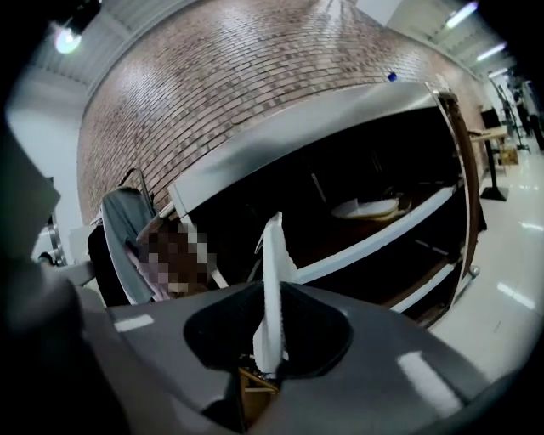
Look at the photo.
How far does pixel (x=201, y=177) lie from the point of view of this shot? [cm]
21.5 cm
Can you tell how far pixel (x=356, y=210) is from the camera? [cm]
36.0 cm
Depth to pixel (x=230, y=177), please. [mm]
209 mm
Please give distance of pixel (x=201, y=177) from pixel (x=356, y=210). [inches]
16.6 in
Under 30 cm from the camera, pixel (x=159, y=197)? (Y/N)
N
